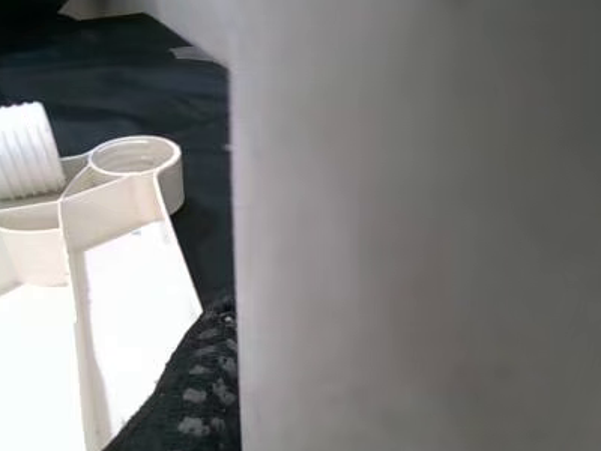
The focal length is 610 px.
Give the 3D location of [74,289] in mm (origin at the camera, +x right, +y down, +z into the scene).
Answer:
(-106, 31, 297)

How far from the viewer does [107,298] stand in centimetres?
30.0

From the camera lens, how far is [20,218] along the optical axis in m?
0.33

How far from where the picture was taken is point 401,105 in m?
0.04

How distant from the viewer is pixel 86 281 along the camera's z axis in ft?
1.02

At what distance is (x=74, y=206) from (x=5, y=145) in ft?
0.16

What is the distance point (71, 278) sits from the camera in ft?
0.99

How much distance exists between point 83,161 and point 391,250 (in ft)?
1.16

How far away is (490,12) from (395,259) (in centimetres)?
1.9

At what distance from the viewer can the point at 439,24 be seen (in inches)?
1.61

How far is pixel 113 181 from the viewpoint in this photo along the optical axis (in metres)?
0.36

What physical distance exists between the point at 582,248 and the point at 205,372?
0.04 metres

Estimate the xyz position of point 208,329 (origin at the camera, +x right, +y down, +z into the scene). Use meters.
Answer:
(-0.012, 0.014, 0.078)

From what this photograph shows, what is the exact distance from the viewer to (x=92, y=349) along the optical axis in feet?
0.85

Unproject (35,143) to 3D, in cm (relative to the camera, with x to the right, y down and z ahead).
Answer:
(-14.1, -4.3, 34.5)

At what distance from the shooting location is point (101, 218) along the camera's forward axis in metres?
0.35
